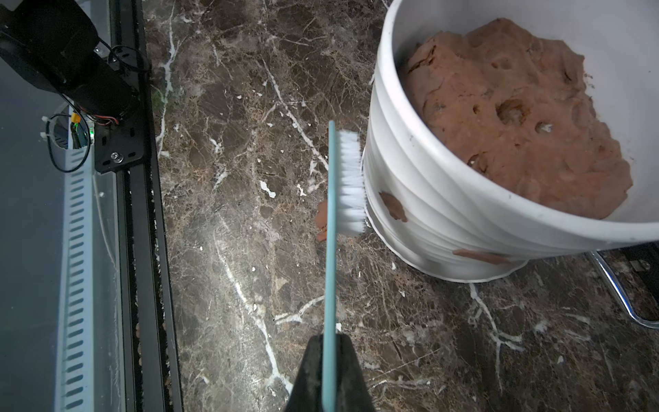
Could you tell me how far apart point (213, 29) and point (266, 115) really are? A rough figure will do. Best guess: 8 inches.
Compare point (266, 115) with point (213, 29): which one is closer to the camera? Point (266, 115).
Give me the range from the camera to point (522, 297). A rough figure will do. 10 inches, roughly.
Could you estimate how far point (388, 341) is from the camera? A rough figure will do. About 10 inches from the camera.
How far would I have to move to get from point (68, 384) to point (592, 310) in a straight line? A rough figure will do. Close to 22 inches.
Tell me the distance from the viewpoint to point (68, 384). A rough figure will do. About 10 inches.
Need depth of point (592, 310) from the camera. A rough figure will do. Looks like 10 inches.
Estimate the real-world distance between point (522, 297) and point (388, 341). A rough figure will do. ~6 inches
